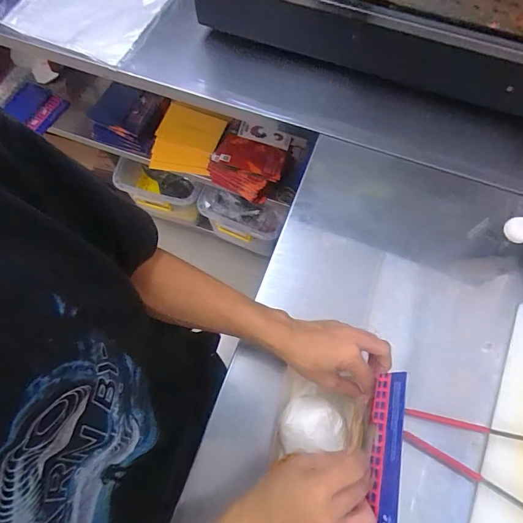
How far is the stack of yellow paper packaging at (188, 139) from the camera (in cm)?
106.6
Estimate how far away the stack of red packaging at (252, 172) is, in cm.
102.3
